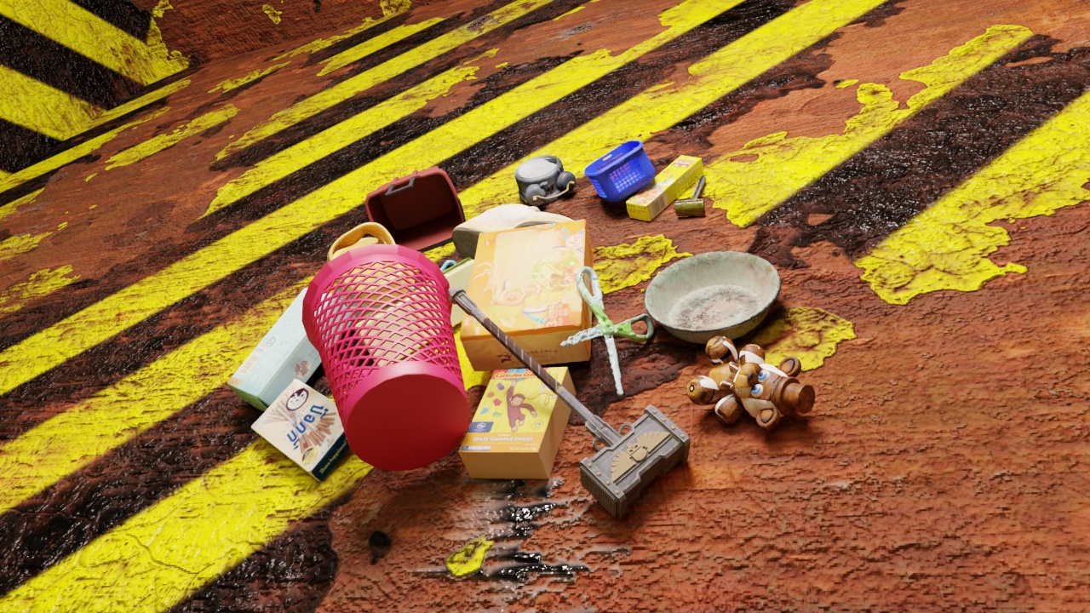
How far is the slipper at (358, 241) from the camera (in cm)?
112.7
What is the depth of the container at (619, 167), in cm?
119.6
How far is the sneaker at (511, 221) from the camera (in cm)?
113.6
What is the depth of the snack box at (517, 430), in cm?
84.0
